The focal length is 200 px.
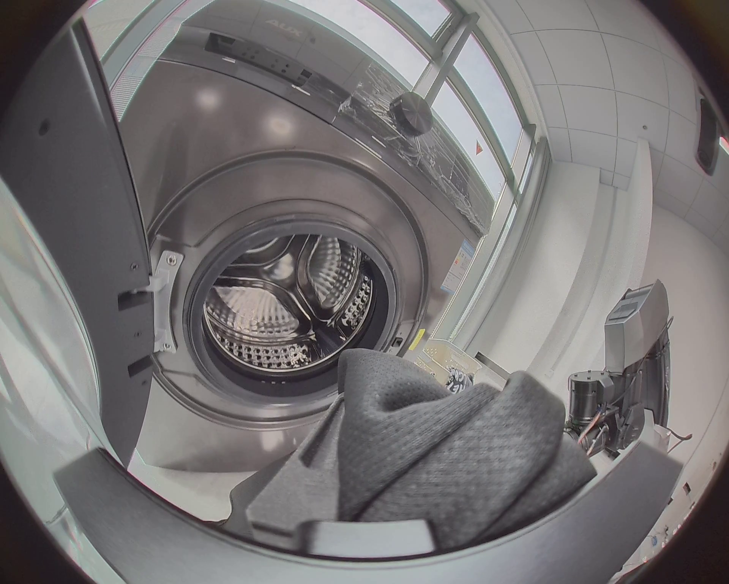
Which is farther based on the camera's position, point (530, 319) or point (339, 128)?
point (530, 319)

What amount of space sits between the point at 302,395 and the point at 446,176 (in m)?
0.443

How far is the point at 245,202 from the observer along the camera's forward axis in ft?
0.572

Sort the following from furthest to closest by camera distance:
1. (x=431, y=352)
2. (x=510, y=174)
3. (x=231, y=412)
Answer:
(x=510, y=174), (x=431, y=352), (x=231, y=412)

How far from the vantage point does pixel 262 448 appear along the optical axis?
1.075ft

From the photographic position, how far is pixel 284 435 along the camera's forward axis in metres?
0.341

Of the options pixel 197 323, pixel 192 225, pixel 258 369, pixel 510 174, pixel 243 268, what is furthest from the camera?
pixel 510 174

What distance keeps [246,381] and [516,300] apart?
7.845ft

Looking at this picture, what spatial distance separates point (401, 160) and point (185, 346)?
0.364 m

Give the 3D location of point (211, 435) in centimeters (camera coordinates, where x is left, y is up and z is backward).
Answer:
(27.7, -26.2, -25.0)

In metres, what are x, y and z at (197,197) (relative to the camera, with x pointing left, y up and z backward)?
(0.163, 0.092, -0.146)

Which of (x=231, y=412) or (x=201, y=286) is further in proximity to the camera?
(x=231, y=412)

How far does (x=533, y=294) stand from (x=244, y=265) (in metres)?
2.443

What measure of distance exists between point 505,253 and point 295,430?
7.446 ft

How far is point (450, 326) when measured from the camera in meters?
2.005

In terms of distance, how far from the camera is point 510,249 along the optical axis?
5.705ft

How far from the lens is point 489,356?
1.944 meters

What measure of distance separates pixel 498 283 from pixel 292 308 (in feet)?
6.607

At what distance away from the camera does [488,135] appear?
123.0 cm

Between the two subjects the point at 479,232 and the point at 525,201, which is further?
the point at 525,201

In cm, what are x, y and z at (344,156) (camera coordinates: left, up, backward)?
(2.1, 15.2, -19.4)

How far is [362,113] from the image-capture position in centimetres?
17.3

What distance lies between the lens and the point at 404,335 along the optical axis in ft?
1.296
